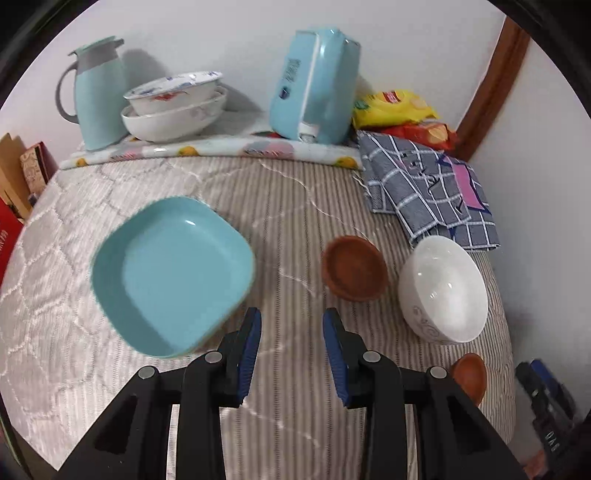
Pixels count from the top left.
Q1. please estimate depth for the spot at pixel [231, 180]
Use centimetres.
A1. 29.2

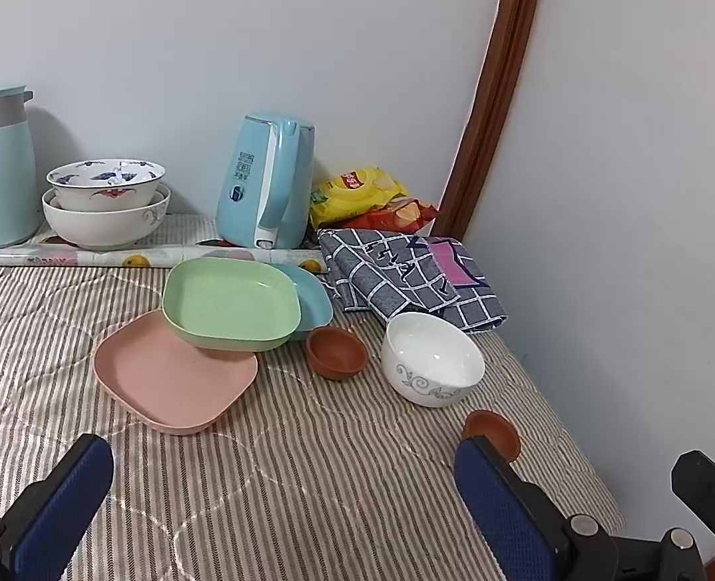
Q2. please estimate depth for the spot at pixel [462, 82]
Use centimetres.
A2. 74.9

